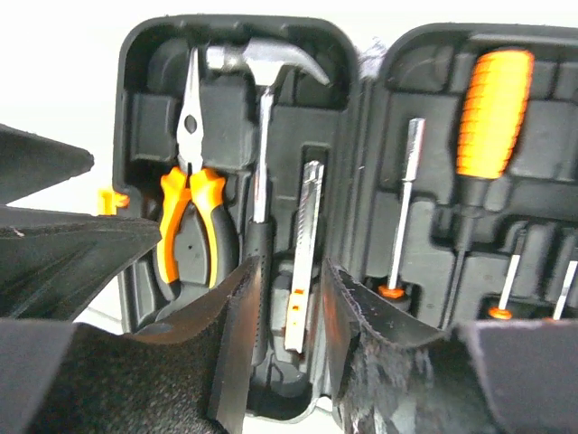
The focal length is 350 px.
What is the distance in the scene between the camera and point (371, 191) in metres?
0.199

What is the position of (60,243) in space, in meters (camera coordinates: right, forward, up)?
(-0.088, 0.132, -0.009)

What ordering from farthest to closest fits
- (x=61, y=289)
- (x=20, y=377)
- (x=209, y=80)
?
1. (x=209, y=80)
2. (x=61, y=289)
3. (x=20, y=377)

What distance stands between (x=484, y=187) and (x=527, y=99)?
0.049 metres

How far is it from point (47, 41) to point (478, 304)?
1.104ft

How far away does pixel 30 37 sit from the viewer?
0.252 metres

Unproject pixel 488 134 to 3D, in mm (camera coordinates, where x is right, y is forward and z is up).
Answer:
(100, 178, 44)

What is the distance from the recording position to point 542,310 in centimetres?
19.9

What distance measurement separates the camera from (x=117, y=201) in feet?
0.756

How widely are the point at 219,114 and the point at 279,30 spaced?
0.057m

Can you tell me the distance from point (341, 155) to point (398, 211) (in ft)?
0.150

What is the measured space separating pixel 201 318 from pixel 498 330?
65 millimetres

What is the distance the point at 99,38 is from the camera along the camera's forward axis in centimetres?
24.2

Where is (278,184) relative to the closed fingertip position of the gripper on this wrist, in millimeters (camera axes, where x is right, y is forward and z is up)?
(-7, 62, 40)

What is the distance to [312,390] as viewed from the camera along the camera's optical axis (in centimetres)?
23.4

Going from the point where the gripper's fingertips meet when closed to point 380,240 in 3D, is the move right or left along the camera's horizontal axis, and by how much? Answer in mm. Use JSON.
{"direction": "right", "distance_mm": 53}

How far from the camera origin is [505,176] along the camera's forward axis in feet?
0.614

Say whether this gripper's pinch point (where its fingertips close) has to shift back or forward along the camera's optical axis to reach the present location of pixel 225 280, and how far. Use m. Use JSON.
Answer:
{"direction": "back", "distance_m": 0.035}

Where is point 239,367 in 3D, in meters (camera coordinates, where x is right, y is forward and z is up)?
(-0.014, 0.097, -0.040)

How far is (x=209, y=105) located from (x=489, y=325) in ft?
0.668

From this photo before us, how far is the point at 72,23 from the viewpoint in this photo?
0.798ft

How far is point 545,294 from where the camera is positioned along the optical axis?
19.4cm

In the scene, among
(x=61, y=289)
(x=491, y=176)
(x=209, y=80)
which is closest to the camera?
(x=61, y=289)

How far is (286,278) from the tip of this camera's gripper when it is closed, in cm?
8.0

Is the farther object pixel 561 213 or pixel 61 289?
pixel 561 213

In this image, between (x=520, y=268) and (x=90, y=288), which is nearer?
(x=90, y=288)

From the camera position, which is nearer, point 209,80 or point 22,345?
point 22,345
